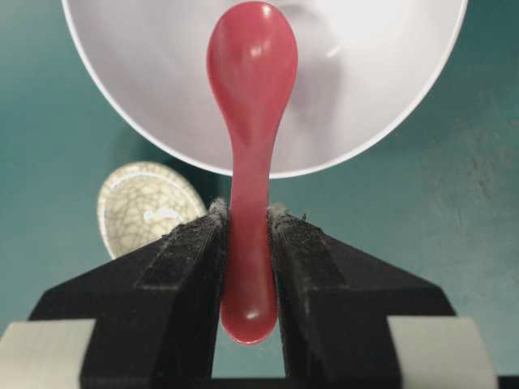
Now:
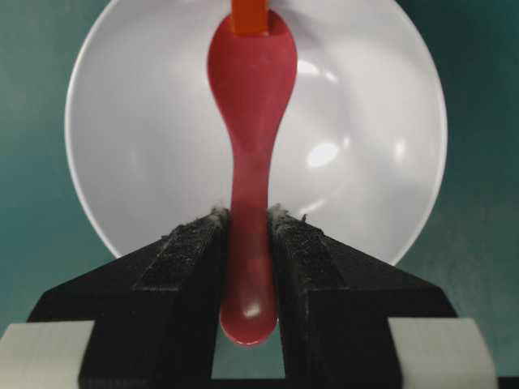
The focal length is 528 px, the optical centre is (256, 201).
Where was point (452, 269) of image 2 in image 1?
[475, 139]
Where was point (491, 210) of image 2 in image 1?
out of view
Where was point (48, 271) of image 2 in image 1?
[60, 141]
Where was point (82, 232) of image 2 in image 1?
[92, 100]
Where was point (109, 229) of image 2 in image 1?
[112, 78]
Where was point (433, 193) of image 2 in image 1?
[457, 30]
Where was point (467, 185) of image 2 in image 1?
[498, 45]
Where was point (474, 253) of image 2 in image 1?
[501, 121]
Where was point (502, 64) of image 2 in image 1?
out of view
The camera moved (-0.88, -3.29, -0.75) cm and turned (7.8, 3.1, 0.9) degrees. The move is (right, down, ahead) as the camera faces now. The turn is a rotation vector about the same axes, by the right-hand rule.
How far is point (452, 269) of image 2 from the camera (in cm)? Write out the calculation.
Match in image 1: (475, 139)
Lens distortion: small
Corrected for the turn = (475, 139) rotated by (-7.8, -3.1, -0.9) degrees = (440, 209)
Disparity in y = 209 - 269 = -60 px
Pixels from centre = 209 - 201 = 8 px
Depth = (focal length * move down - pixels from centre * move ahead) / disparity = (528 * (-3.29) - 8 * (-0.75)) / (-60) = (-1737.12 - (-6)) / (-60) = -1731.12 / (-60) = 28.9 cm
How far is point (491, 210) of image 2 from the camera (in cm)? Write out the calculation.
Match in image 1: out of view, so can't triangulate
Depth: about 27.4 cm
